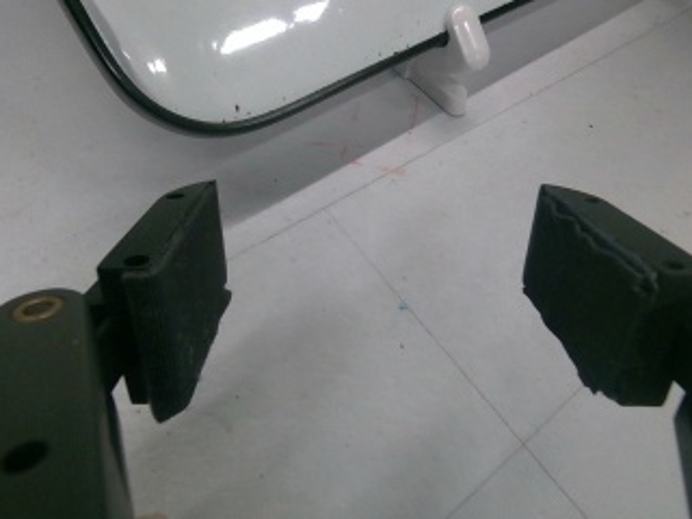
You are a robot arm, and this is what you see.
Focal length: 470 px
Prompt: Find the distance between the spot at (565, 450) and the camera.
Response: 0.128 m

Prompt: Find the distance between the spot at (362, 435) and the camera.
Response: 0.124 m

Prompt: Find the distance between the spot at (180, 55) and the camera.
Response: 0.122 m

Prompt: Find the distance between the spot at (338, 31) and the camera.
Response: 0.143 m

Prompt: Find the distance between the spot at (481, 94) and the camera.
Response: 0.196 m

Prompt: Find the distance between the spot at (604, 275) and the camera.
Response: 0.081 m

